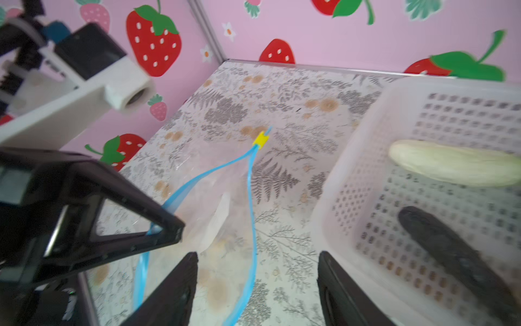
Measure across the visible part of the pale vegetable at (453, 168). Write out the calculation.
Actual size: about 4.5 cm
Endpoints: (452, 182), (457, 147)
Size in pixels = sqrt((457 - 452)^2 + (182 - 147)^2) = 35 px
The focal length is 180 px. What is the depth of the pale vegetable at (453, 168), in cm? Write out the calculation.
Distance = focal length * actual size / size in pixels = 180 * 4.5 / 35 = 23.1 cm
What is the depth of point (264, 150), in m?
0.418
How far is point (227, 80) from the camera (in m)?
0.650
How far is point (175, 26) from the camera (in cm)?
63.3
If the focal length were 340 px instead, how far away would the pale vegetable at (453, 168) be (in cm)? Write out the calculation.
Distance = focal length * actual size / size in pixels = 340 * 4.5 / 35 = 43.7 cm
